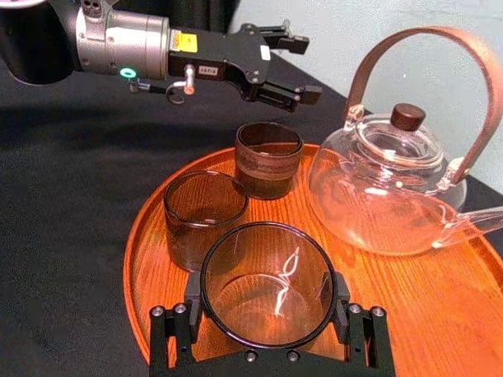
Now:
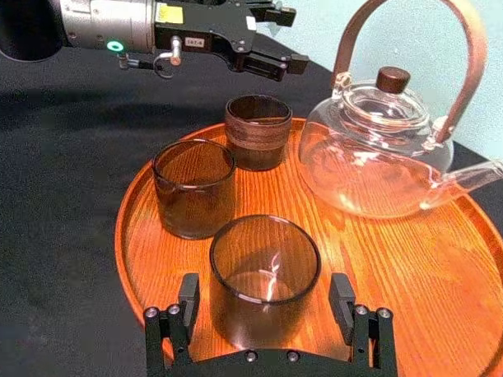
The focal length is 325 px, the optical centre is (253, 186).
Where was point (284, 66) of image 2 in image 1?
[298, 98]
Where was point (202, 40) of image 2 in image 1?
[215, 69]
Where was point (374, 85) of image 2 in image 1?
[387, 119]
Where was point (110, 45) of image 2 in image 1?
[123, 72]
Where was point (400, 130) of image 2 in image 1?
[414, 168]
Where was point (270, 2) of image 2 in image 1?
[284, 30]
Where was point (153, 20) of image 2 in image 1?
[168, 48]
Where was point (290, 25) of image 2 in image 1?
[302, 53]
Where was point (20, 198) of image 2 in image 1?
[25, 223]
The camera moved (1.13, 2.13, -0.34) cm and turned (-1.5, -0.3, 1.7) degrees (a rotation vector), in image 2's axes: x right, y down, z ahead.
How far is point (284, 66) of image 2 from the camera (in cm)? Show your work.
In image 1: (298, 98)
Lens distortion: small
Without the rotation = (298, 98) rotated by (1.5, 0.3, -1.7) degrees = (297, 87)
Shift in y = 87 − 66 = 21 px
Pixels from centre = 87 − 186 = -99 px
Depth = (focal length × move down − pixels from centre × move ahead) ÷ shift = (325 × 2.13 − (-99) × (-0.34)) ÷ 21 = (692.25 − 33.66) ÷ 21 = 658.59 ÷ 21 = 31.4 cm
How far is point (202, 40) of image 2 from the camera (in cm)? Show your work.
In image 1: (215, 69)
Lens distortion: small
Without the rotation = (215, 69) rotated by (1.5, 0.3, -1.7) degrees = (213, 61)
Shift in y = 61 − 40 = 21 px
Pixels from centre = 61 − 186 = -125 px
Depth = (focal length × move down − pixels from centre × move ahead) ÷ shift = (325 × 2.13 − (-125) × (-0.34)) ÷ 21 = (692.25 − 42.5) ÷ 21 = 649.75 ÷ 21 = 30.9 cm
